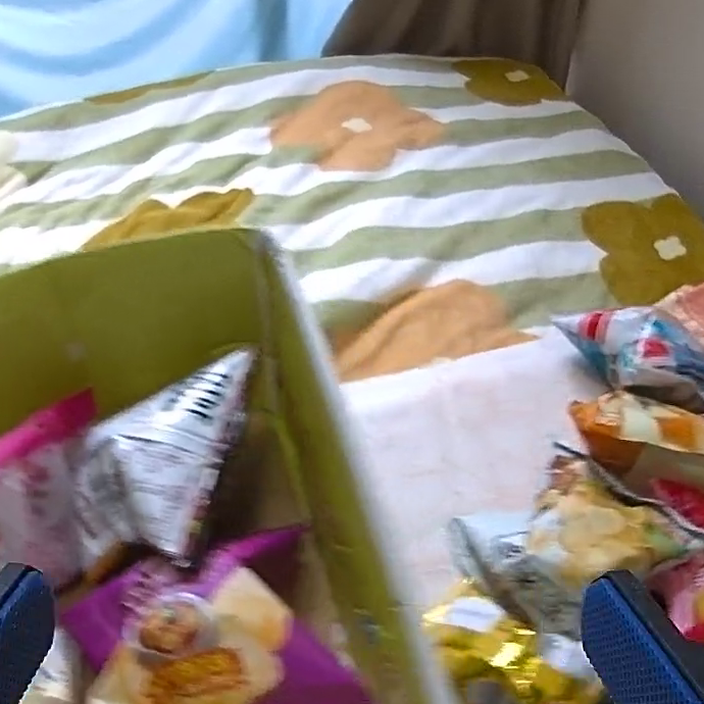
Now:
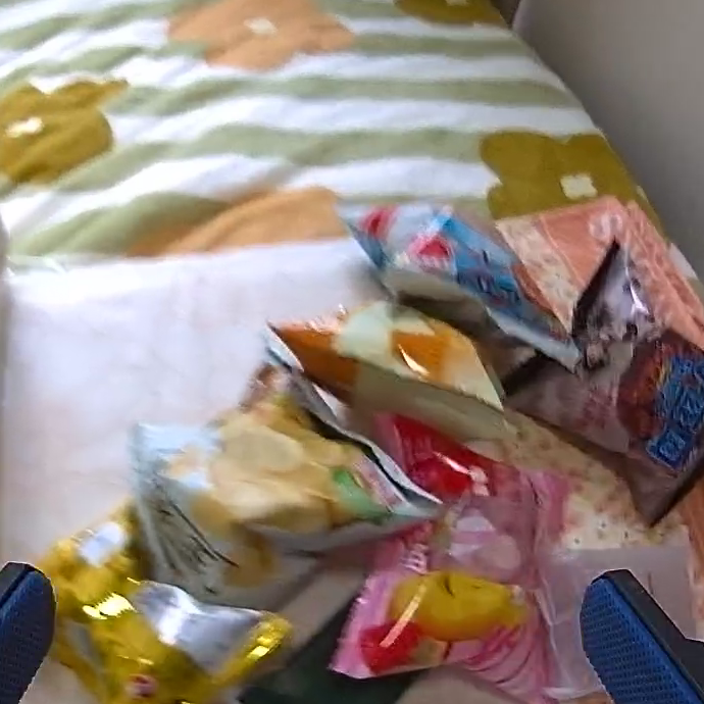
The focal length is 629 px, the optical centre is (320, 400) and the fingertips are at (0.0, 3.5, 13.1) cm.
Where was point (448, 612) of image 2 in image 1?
out of view
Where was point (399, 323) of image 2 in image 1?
[652, 411]
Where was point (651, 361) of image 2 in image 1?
out of view
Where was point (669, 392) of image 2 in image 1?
out of view
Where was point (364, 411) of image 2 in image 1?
[639, 480]
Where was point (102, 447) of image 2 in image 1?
[425, 541]
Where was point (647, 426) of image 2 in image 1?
out of view
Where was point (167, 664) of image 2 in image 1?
[565, 691]
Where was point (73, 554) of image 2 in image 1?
[453, 627]
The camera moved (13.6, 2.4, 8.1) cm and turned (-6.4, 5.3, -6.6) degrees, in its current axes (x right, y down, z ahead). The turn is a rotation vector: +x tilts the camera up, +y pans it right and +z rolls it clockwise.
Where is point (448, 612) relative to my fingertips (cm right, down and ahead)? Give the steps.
Same point in image 1: out of view, so can't triangulate
Depth by eye: about 23.4 cm
Right of the camera: about 5.0 cm
Down from the camera: about 8.4 cm
Offset = (right, down, depth) - fingertips = (5.0, 8.4, 23.4) - (0.0, 3.5, 13.1) = (5.0, 4.9, 10.3) cm
Would the fingertips close on that exact spot? no
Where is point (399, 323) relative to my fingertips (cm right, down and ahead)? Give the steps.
Same point in image 1: (652, 411)
Lens distortion: too large to triangulate
Depth by eye: about 28.8 cm
Right of the camera = (x - centre x) * depth / focal length = (399 - 320) * 28.8 / 629 = 3.6 cm
Down from the camera = (y - centre y) * depth / focal length = (323 - 400) * 28.8 / 629 = -3.5 cm
Offset = (right, down, depth) - fingertips = (3.6, -3.5, 28.8) - (0.0, 3.5, 13.1) = (3.6, -7.0, 15.7) cm
Would the fingertips close on that exact spot? no
